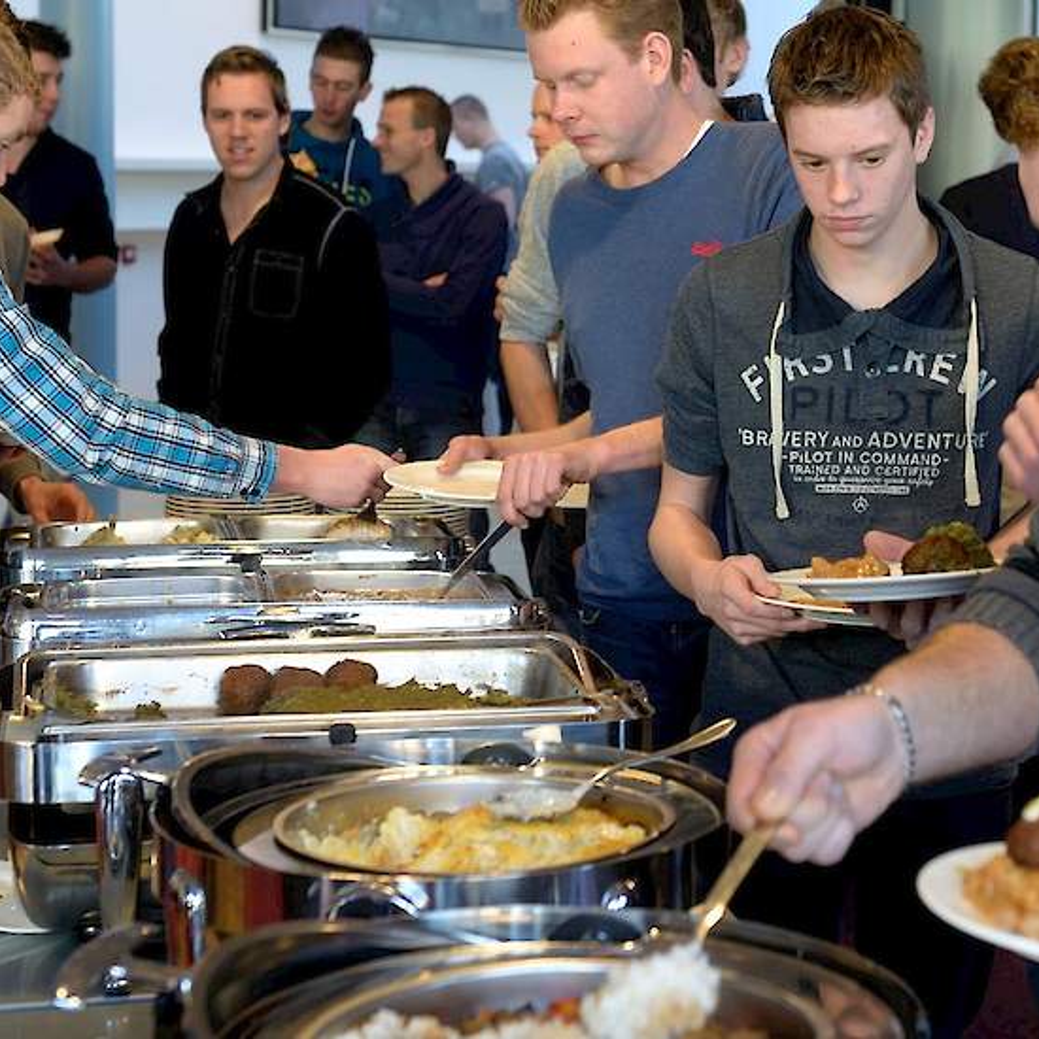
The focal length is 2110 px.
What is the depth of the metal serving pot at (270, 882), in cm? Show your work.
Opposite edges: (153, 865), (719, 796)
Actual size ≈ 37.3 cm
Apparent size = sqrt((719 - 153)^2 + (865 - 796)^2) = 570 px
Depth = focal length * actual size / apparent size = 2110 * 37.3 / 570 = 138.1 cm
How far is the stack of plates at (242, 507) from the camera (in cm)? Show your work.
Opposite edges: (164, 507), (321, 508)
Actual size ≈ 23.2 cm
Apparent size = sqrt((321 - 164)^2 + (508 - 507)^2) = 157 px
Depth = focal length * actual size / apparent size = 2110 * 23.2 / 157 = 311.8 cm
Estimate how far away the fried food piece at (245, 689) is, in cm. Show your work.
Opposite edges: (217, 689), (272, 689)
Actual size ≈ 5.1 cm
Apparent size = 272 - 217 = 55 px
Depth = focal length * actual size / apparent size = 2110 * 5.1 / 55 = 195.7 cm
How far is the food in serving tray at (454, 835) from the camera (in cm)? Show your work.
Opposite edges: (300, 843), (651, 835)
Actual size ≈ 24.0 cm
Apparent size = sqrt((651 - 300)^2 + (843 - 835)^2) = 351 px
Depth = focal length * actual size / apparent size = 2110 * 24.0 / 351 = 144.3 cm
